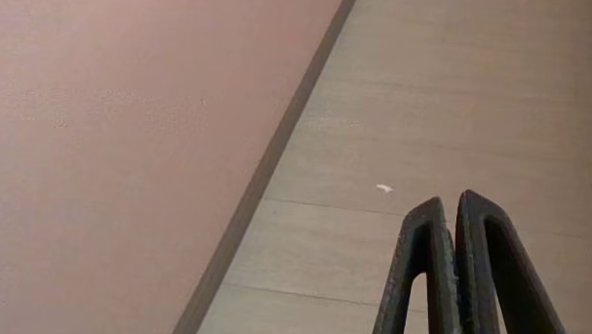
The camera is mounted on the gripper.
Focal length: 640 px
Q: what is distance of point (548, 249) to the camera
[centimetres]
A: About 97.3 centimetres
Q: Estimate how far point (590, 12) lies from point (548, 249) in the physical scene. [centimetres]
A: About 79.9 centimetres
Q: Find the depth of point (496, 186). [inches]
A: About 43.2 inches
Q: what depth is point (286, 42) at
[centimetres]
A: About 121.9 centimetres
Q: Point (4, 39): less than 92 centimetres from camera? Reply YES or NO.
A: YES
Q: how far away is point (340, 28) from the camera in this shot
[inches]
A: About 60.7 inches
